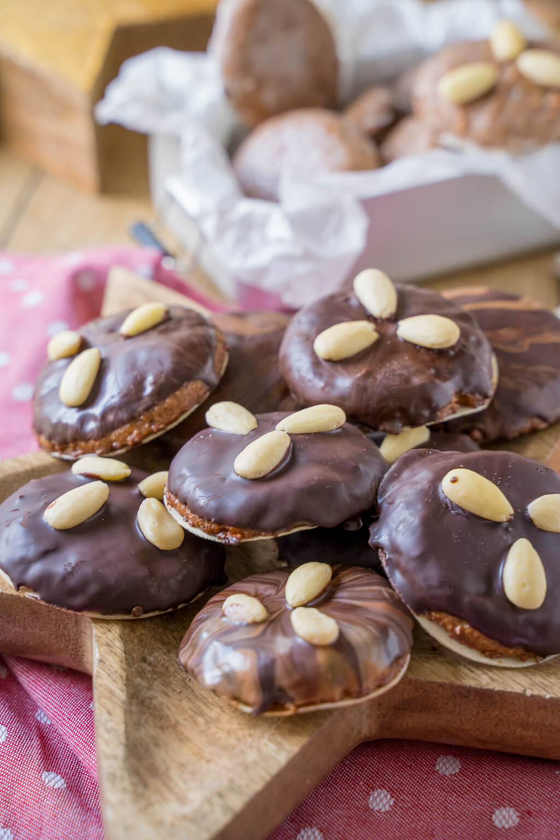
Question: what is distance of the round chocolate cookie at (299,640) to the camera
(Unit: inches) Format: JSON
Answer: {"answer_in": 12.9}

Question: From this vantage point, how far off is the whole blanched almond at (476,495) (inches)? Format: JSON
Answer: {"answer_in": 13.6}

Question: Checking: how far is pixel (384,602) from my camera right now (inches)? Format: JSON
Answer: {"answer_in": 13.4}

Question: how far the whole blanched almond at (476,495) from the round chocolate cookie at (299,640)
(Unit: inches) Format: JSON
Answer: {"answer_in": 2.7}

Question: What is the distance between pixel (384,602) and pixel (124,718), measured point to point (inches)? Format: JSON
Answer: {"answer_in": 3.3}

